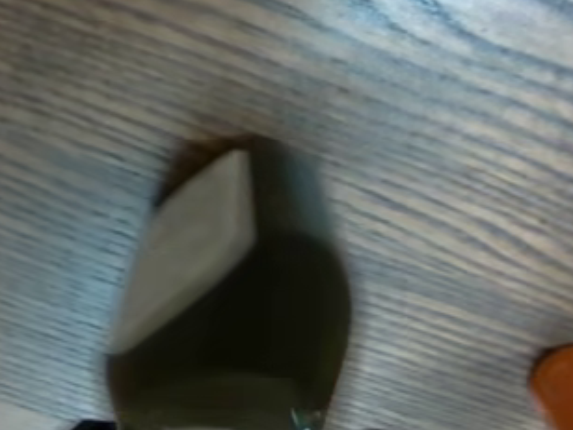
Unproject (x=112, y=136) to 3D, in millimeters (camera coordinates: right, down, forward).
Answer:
(-45, -20, 153)

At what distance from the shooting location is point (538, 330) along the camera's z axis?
0.593 feet

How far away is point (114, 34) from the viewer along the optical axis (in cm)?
14.3

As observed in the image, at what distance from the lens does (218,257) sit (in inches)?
4.24

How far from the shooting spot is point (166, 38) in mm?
144

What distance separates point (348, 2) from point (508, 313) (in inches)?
3.87

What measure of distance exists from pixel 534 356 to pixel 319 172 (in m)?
0.088

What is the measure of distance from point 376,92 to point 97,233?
83 millimetres

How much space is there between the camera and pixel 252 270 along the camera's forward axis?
104mm

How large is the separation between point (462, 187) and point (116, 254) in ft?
0.312

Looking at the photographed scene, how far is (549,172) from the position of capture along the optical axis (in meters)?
0.161

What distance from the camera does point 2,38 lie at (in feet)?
0.466

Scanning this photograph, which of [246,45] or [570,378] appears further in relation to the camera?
[570,378]

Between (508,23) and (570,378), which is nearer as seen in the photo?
(508,23)

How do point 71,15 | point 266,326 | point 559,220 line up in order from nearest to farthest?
point 266,326
point 71,15
point 559,220

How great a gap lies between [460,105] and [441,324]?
64 mm

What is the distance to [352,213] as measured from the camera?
16.4 cm

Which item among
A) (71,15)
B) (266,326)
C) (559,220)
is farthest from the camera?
(559,220)

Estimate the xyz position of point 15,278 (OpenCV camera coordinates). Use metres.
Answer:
(-0.079, 0.018, 0.169)

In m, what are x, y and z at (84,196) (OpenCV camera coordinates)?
(-0.055, -0.005, 0.159)

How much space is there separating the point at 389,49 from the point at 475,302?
7.6 centimetres

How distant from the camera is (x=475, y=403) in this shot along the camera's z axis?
19.1 centimetres
